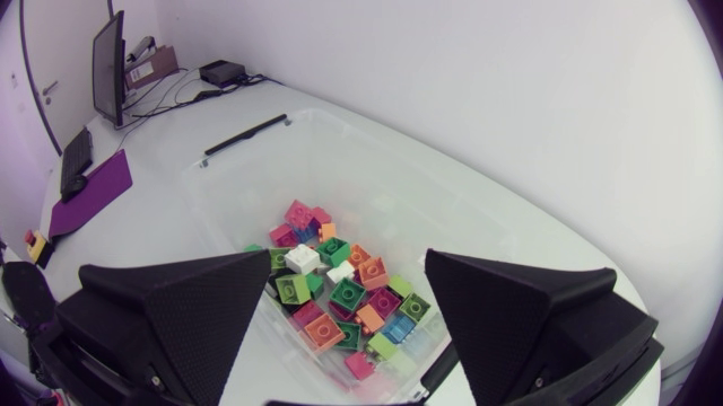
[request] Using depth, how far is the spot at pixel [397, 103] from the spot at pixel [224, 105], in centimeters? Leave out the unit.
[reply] 52.7
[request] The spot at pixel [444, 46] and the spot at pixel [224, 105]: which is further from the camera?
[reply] spot at pixel [224, 105]
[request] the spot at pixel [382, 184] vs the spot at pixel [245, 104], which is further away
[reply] spot at pixel [245, 104]
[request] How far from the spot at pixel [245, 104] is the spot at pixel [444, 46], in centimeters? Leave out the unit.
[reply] 57.9
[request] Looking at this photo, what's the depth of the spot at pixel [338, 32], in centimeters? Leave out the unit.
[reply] 55.6
